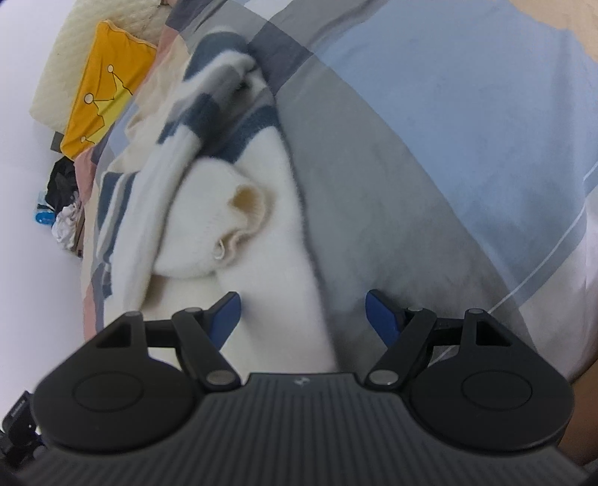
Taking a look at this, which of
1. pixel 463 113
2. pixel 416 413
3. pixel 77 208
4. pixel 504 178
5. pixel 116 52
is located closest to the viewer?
pixel 416 413

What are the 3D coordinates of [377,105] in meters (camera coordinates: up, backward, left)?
(0.088, -0.176, -0.051)

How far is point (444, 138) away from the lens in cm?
14.0

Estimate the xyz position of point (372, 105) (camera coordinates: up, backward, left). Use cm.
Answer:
(8.9, -17.9, -4.8)

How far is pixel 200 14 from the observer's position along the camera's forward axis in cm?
53.9

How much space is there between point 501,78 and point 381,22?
0.130 m

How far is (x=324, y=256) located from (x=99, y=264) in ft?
2.131

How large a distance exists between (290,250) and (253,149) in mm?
96

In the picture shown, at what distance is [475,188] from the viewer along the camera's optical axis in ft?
0.402

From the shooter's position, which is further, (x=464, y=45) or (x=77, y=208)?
(x=77, y=208)

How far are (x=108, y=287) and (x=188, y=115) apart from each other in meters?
0.384

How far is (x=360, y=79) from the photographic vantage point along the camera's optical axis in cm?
19.1

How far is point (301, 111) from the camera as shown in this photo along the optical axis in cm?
22.1

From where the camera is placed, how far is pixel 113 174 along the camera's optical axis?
0.462 meters

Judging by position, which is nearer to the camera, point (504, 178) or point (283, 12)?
point (504, 178)

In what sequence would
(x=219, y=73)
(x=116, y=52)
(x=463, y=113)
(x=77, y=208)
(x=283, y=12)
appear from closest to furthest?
(x=463, y=113) < (x=219, y=73) < (x=283, y=12) < (x=116, y=52) < (x=77, y=208)

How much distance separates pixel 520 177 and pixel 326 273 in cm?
12.7

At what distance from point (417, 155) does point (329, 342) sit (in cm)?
12.2

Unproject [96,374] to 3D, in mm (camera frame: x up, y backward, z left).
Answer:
(-34, -45, 49)

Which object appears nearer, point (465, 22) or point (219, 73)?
point (465, 22)

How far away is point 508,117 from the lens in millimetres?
116

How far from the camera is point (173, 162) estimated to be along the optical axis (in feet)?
0.745

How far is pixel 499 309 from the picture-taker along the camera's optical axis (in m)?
0.103
